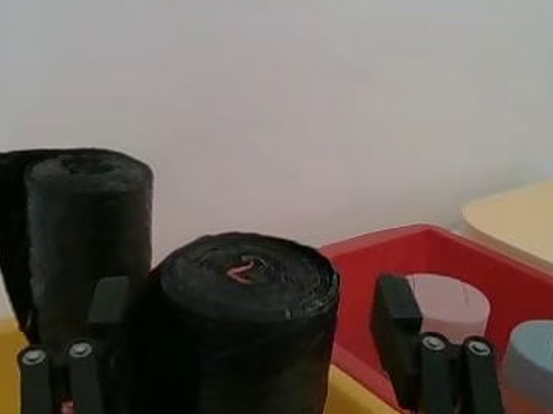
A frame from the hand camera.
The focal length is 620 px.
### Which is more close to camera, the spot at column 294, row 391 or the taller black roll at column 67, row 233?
The spot at column 294, row 391, I think.

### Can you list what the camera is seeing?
There are black rolls, a red bin, a pink rounded object, a blue-grey rounded object, something yellow below, a cream-coloured surface at the right, and black gripper parts in front of a pale wall.

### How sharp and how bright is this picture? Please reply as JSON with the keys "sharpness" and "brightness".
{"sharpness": "slightly soft", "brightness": "moderate"}

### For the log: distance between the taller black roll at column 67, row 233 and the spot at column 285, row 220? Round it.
It comes to 31 cm.

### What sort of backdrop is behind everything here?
A plain, pale wall

